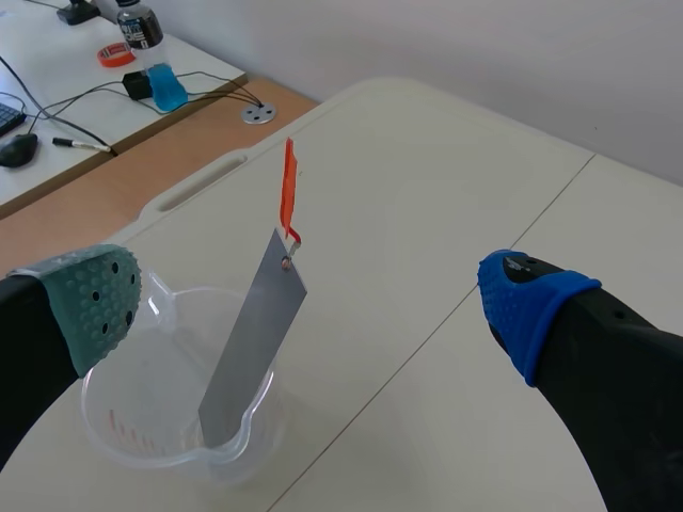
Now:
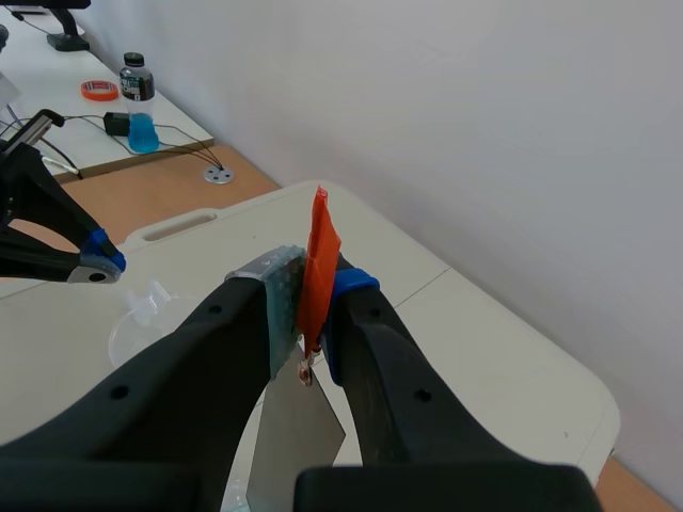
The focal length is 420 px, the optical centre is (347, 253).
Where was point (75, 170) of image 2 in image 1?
[106, 147]
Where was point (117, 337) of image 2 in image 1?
[95, 380]
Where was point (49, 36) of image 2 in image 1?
[59, 11]
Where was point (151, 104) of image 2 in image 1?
[162, 48]
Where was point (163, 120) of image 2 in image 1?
[186, 66]
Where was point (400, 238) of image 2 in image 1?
[507, 128]
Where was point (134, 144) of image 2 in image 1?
[161, 102]
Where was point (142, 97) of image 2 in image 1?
[149, 42]
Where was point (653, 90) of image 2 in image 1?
out of view
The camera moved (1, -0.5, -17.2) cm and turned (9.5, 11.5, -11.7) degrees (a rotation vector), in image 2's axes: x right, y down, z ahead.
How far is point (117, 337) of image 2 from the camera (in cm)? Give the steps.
In image 1: (95, 380)
Lens distortion: small
Without the rotation = (95, 380) rotated by (-9.5, -11.5, 11.7) degrees = (-95, 412)
Parallax in x = -95 - 117 = -212 px
Pixels from centre = -95 - 347 = -442 px
Depth = (focal length · move right - pixels from centre · move ahead) / parallax = (420 · 1 - (-442) · (-17.2)) / (-212) = (420 - 7602.4) / (-212) = -7182.4 / (-212) = 33.9 cm
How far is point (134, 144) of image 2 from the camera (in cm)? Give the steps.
In image 1: (161, 102)
Lens distortion: small
Without the rotation = (161, 102) rotated by (-9.5, -11.5, 11.7) degrees = (95, 120)
Parallax in x = 95 - 134 = -39 px
Pixels from centre = 95 - 347 = -252 px
Depth = (focal length · move right - pixels from centre · move ahead) / parallax = (420 · 1 - (-252) · (-17.2)) / (-39) = (420 - 4334.4) / (-39) = -3914.4 / (-39) = 100.4 cm
